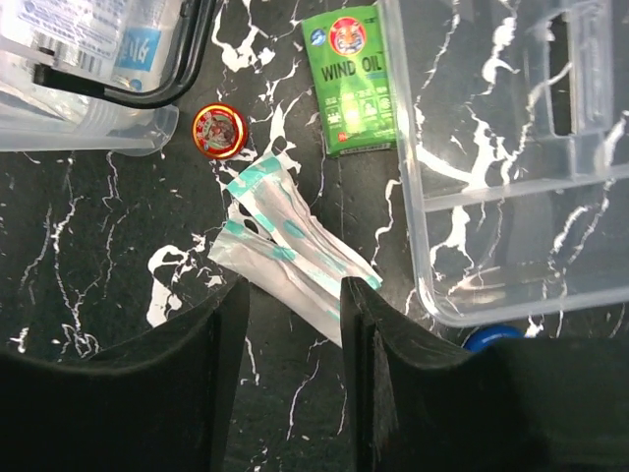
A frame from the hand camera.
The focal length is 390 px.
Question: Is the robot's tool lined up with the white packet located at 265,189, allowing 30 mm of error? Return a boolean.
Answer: true

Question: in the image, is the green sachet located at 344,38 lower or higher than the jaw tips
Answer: higher

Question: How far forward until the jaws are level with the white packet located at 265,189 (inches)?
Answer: about 2.2 in

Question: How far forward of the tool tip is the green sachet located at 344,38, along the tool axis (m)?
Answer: about 0.081 m

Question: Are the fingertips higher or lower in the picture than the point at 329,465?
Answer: higher

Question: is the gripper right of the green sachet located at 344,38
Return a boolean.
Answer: false

